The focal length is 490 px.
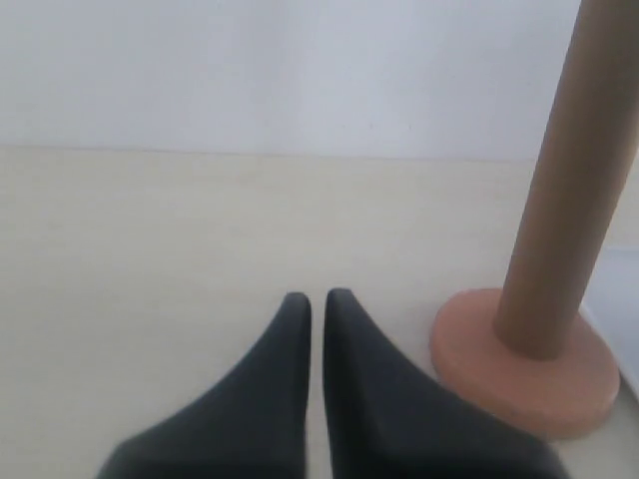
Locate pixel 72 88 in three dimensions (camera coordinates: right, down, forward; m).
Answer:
(-0.316, -0.166, 0.639)

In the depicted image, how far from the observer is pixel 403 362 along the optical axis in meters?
0.082

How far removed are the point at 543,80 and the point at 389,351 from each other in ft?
2.091

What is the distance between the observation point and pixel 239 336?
383mm

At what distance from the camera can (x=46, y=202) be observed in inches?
21.77

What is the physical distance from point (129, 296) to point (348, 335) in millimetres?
370

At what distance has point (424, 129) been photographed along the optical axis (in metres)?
0.664

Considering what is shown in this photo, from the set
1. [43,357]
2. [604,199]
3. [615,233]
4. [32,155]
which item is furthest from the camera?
[32,155]

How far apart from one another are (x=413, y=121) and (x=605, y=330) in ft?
1.161

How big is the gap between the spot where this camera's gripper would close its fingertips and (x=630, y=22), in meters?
0.220

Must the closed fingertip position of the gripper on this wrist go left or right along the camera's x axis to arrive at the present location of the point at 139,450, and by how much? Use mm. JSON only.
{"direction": "left", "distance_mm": 21}

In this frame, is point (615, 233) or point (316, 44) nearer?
point (615, 233)

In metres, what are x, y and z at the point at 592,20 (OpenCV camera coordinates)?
(0.134, -0.096, 0.242)

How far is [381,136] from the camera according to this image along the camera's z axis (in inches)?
26.39

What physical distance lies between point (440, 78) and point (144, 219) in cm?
39.8

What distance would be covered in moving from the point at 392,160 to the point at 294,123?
0.483 ft

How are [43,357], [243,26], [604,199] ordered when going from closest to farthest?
[604,199] → [43,357] → [243,26]

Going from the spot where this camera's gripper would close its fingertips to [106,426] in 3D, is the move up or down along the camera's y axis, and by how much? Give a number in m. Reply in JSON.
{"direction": "down", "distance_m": 0.100}

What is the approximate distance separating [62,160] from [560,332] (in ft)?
1.998

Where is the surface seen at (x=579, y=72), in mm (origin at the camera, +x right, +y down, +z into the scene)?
(135, -75, 255)

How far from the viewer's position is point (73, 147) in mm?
683

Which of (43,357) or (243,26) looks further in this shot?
(243,26)

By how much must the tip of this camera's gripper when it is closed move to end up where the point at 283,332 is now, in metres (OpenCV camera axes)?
(-0.008, -0.010, -0.027)

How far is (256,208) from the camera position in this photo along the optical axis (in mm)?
559

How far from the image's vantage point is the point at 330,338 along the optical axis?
10.1cm

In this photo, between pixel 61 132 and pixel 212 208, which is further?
pixel 61 132

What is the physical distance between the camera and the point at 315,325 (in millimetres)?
107
